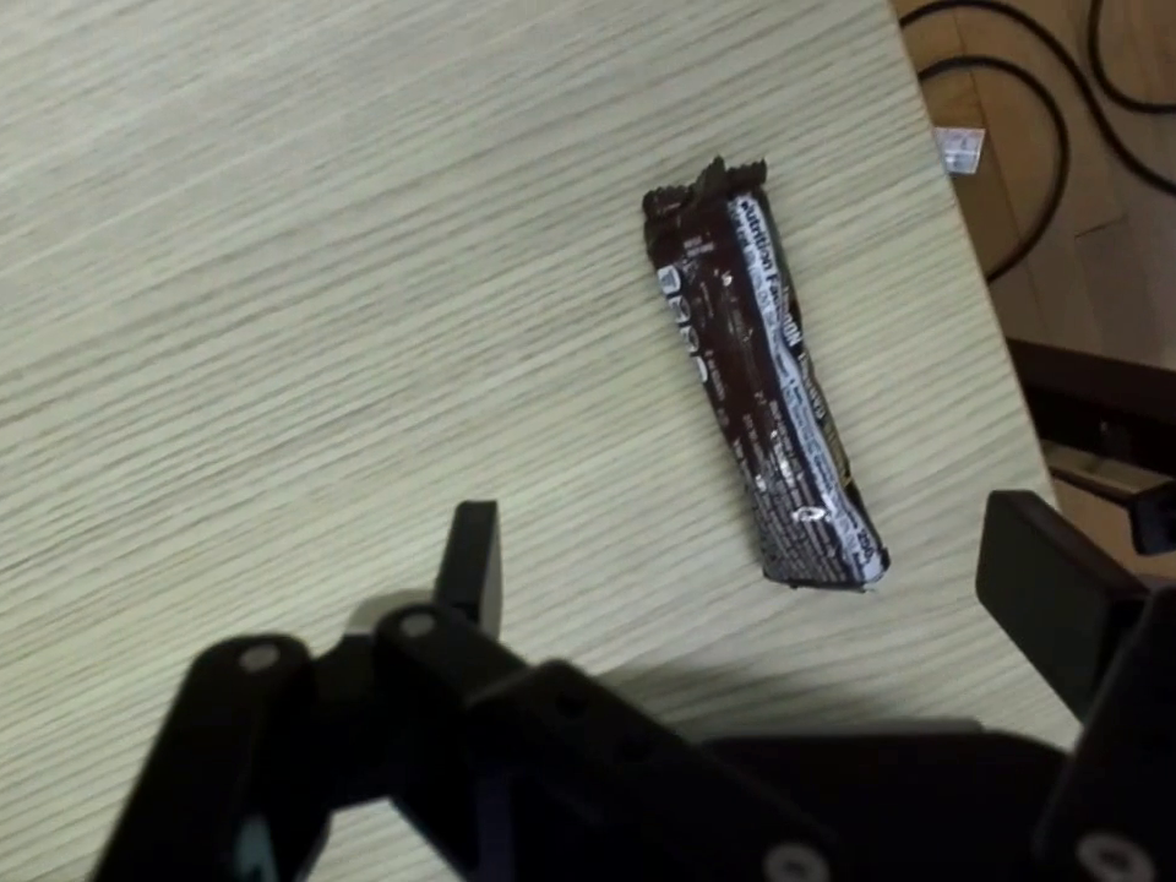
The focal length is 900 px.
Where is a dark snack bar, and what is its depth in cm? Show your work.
Location: (714, 249)
Edges: (697, 179), (825, 585)
Size in pixels = √((825 - 697)² + (585 - 179)²) = 426 px
Real size ≈ 11.6 cm
Distance from the camera = focal length × real size / size in pixels = 900 × 11.6 / 426 = 24.5 cm
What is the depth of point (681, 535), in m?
0.273
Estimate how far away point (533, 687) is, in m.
0.095
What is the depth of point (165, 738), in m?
0.095
